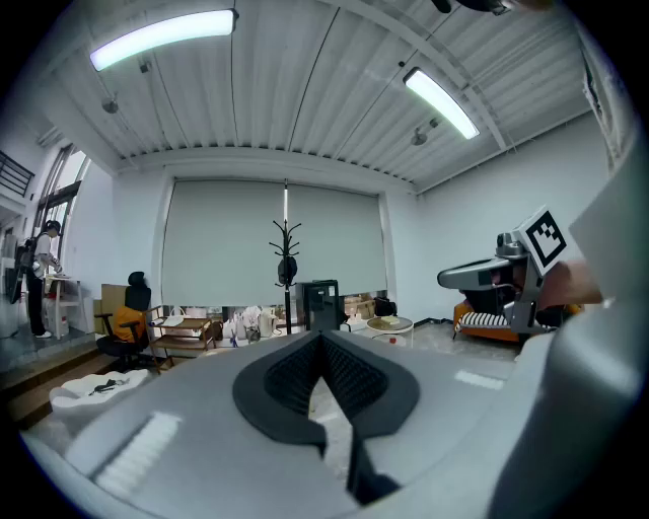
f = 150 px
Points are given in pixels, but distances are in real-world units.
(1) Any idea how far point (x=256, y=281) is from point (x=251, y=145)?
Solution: 6.3 feet
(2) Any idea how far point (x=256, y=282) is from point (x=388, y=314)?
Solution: 6.8 feet
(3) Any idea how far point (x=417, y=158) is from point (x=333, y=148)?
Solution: 4.8 feet
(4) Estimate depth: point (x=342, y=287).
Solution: 7.6 feet
